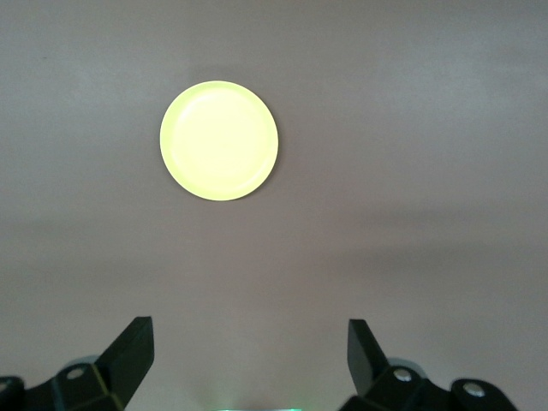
Question: Teleop here, how wide is the yellow plate seen at 217,132 so I can set the jaws, in m? Just the number.
Answer: 0.186

Question: Looking at this photo, what's the depth of the yellow plate seen at 217,132, in m? Just the number.
Answer: 0.531

